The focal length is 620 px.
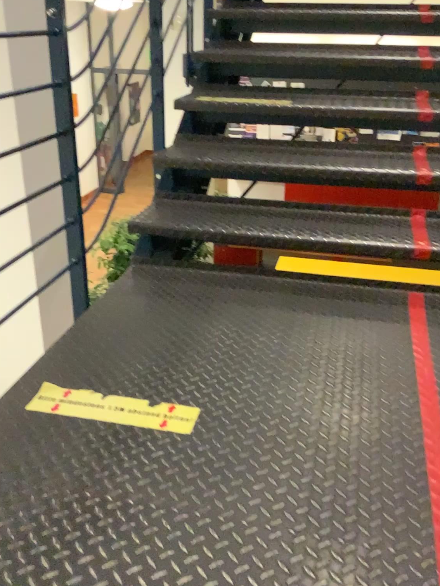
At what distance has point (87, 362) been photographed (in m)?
1.63

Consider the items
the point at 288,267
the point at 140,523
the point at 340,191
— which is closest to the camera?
the point at 140,523

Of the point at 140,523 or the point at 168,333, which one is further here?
the point at 168,333

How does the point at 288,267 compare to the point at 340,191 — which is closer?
the point at 288,267

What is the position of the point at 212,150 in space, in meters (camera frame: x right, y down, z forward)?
(-0.03, -0.58, 2.52)

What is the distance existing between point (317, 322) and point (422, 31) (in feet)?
5.89

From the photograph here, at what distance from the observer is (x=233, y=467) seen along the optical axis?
49.9 inches

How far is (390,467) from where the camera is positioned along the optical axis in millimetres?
1278

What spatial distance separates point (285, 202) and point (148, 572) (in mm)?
1609

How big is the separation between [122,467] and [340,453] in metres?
0.46

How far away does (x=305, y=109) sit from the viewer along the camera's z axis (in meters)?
2.64

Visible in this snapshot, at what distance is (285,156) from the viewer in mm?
2446

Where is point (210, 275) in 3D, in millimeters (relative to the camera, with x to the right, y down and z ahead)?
(-36, -61, 2180)

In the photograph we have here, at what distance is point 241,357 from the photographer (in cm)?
168

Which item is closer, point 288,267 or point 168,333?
point 168,333

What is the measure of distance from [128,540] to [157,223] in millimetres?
1383

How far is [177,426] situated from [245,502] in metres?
0.27

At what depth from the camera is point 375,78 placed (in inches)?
105

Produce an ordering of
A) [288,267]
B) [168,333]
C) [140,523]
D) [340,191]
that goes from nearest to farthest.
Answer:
[140,523] < [168,333] < [288,267] < [340,191]

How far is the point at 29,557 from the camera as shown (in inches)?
41.2

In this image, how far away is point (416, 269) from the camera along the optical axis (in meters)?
2.10

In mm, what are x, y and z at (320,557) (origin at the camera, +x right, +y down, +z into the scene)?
(171, 451, 1053)

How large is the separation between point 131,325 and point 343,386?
661 millimetres
